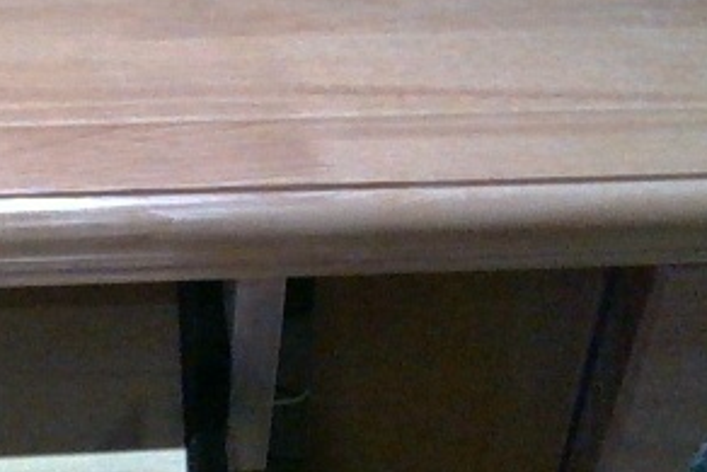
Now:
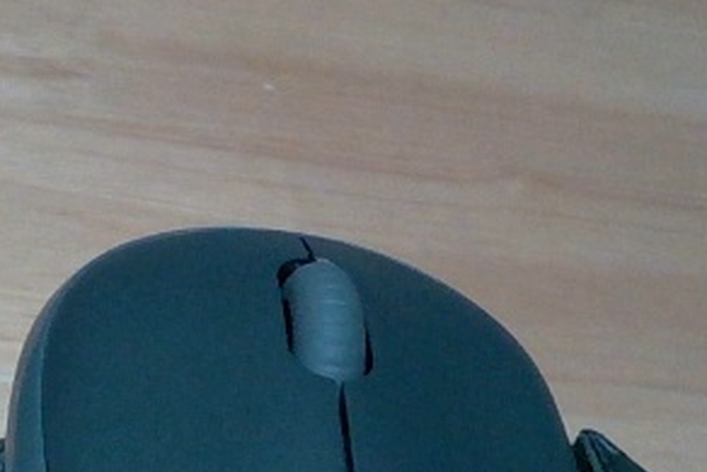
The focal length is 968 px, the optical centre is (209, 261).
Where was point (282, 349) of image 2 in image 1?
moved
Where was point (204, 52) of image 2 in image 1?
out of view
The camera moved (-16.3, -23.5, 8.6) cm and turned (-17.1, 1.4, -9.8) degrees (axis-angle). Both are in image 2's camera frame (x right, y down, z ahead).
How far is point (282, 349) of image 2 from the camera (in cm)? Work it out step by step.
Same point in image 1: it moved, so can't triangulate
Depth by eye ~ 8.8 cm
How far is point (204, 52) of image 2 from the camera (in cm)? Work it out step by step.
Same point in image 1: out of view, so can't triangulate
Depth by eye ~ 30.6 cm
